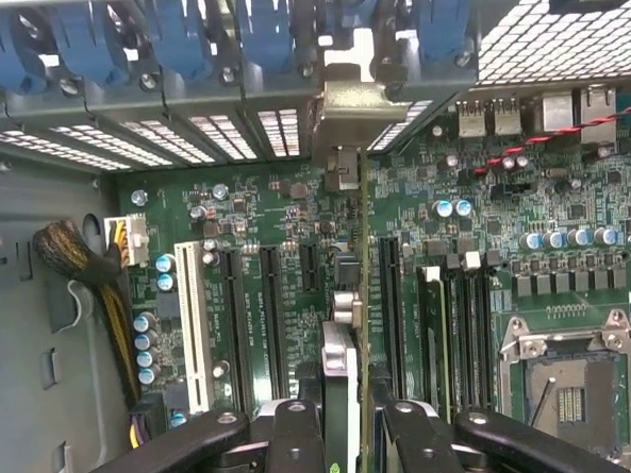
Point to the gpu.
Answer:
[342,379]

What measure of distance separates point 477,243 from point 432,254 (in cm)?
2.6

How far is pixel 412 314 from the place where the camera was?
0.221 meters

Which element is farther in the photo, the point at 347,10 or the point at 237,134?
the point at 237,134

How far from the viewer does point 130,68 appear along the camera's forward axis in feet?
0.350

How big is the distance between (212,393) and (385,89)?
0.173 metres

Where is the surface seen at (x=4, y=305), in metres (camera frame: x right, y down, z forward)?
(-0.104, 0.023, 0.139)

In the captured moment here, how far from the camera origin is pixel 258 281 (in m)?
0.219

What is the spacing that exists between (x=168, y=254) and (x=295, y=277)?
0.066m

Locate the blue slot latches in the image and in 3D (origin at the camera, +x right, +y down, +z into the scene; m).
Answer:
(262,26), at (-0.012, -0.047, 0.094)

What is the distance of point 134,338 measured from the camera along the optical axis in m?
0.214

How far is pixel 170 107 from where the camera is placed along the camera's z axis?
0.112 m

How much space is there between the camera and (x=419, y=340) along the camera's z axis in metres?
0.221

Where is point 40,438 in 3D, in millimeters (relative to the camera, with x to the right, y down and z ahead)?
(-101, 74, 151)

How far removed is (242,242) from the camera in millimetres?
218

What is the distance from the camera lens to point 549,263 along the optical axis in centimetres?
22.1

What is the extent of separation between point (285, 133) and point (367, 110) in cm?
4.8

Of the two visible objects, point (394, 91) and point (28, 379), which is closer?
point (394, 91)

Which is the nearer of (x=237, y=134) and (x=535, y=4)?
(x=535, y=4)
